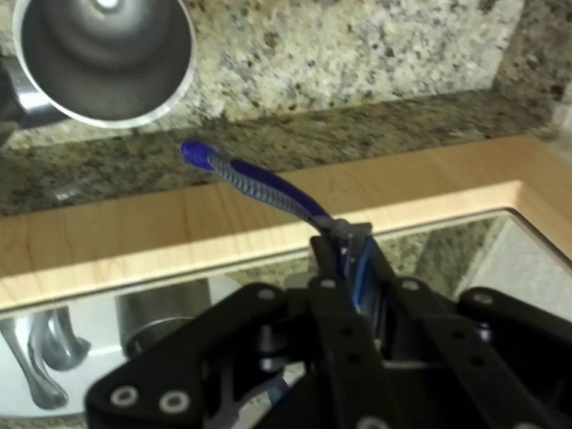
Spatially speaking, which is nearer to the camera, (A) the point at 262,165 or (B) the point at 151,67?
(B) the point at 151,67

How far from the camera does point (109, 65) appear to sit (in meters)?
0.268

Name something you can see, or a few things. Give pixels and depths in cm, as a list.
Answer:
- shaving stick (270, 188): 17.4 cm

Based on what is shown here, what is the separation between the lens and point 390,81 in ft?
1.315

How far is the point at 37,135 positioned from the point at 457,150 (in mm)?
327

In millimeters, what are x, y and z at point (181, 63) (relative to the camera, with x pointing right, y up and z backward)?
(-58, 83, -240)

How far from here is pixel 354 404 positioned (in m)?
0.074

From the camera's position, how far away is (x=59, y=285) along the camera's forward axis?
24.2 cm

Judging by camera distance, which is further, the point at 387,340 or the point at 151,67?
the point at 151,67

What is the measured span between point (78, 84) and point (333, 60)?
0.688 ft

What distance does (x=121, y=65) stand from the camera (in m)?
0.270

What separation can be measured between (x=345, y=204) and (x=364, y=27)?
0.522ft

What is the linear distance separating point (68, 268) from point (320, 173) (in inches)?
7.04

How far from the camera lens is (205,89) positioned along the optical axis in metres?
0.347

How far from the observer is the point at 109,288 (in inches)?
9.87

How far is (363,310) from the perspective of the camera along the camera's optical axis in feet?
0.485

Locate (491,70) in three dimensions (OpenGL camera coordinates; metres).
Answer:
(0.196, 0.138, -0.428)

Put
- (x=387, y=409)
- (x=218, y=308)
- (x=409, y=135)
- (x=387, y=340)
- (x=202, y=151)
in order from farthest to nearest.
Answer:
1. (x=409, y=135)
2. (x=202, y=151)
3. (x=387, y=340)
4. (x=218, y=308)
5. (x=387, y=409)
